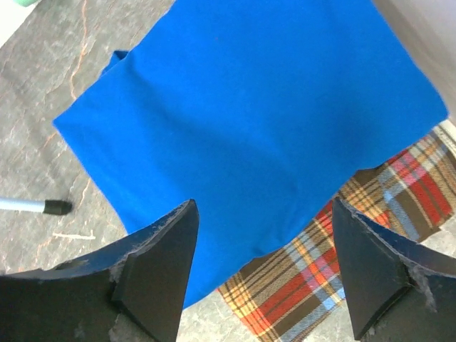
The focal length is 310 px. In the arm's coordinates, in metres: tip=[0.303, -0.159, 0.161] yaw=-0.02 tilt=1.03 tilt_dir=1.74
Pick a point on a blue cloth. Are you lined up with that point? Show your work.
Blue cloth: pixel (268, 95)
Going straight down, the gripper lands at: (298, 207)
Offset right in the picture ≈ -0.018 m
Offset up in the picture ≈ 0.081 m
Picture right, in the arm's axes = (cos(yaw), sin(yaw)) = (cos(-0.02), sin(-0.02)) = (1.000, -0.020)
Picture up, in the arm's axes = (-sin(yaw), cos(yaw)) = (0.020, 1.000)
Move = offset right · picture right + offset up · picture up = -0.018 · (1.000, -0.020) + 0.081 · (0.020, 1.000) = (-0.016, 0.081) m
Target = tip + move = (0.303, -0.159) + (-0.016, 0.081) = (0.287, -0.078) m
Length of the move = √((-0.016)² + 0.081²) = 0.083 m
Lined up (within 0.02 m)? 0.083 ≥ 0.02, so no
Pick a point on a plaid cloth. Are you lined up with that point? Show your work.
Plaid cloth: pixel (283, 293)
Going straight down, the gripper lands at: (298, 207)
Offset right in the picture ≈ -0.018 m
Offset up in the picture ≈ -0.068 m
Picture right, in the arm's axes = (cos(yaw), sin(yaw)) = (cos(-0.02), sin(-0.02)) = (1.000, -0.020)
Picture up, in the arm's axes = (-sin(yaw), cos(yaw)) = (0.020, 1.000)
Move = offset right · picture right + offset up · picture up = -0.018 · (1.000, -0.020) + (-0.068) · (0.020, 1.000) = (-0.019, -0.068) m
Target = tip + move = (0.303, -0.159) + (-0.019, -0.068) = (0.284, -0.227) m
Length of the move = √((-0.019)² + (-0.068)²) = 0.071 m
Lined up (within 0.02 m)? 0.071 ≥ 0.02, so no
